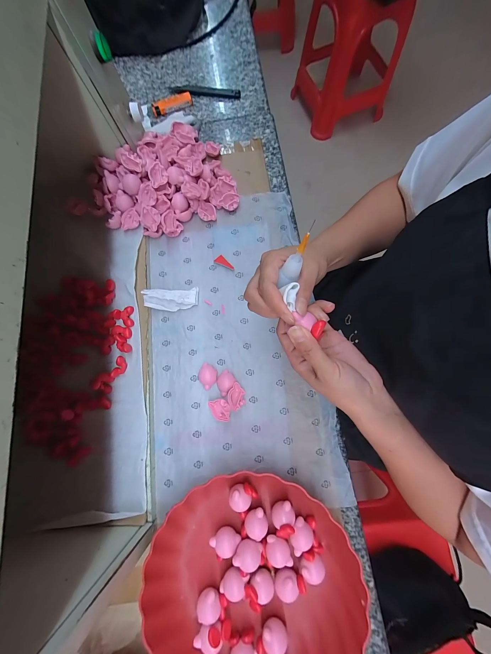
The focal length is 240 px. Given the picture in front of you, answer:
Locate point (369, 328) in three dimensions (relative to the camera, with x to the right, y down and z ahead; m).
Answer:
(0.140, 0.001, 0.274)

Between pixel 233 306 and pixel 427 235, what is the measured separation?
248mm

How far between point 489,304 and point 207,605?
419mm

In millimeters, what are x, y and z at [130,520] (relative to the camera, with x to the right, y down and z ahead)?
(-147, 247, 309)

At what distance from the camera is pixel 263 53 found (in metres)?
1.600

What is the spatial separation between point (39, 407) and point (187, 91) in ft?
2.060

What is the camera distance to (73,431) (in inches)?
13.20

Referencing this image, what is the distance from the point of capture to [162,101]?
48.5cm

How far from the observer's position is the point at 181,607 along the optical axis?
0.990 ft

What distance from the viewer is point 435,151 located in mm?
267

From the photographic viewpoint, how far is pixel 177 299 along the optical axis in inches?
14.68

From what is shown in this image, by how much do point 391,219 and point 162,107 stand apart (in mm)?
499

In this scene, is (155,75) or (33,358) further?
(155,75)

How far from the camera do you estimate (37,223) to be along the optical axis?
0.386 m

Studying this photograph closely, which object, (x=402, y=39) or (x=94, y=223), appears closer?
(x=94, y=223)

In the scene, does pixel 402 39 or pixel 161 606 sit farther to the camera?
pixel 402 39

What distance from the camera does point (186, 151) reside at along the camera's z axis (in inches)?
16.13

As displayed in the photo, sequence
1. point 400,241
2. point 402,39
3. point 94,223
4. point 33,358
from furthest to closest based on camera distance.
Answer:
point 402,39 > point 94,223 > point 33,358 > point 400,241

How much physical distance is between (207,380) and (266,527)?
19.6 cm

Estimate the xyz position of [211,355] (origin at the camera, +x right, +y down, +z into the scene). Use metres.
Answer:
(-0.052, 0.043, 0.364)

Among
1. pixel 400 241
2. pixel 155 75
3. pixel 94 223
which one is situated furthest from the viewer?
pixel 155 75

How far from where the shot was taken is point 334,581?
0.971 feet
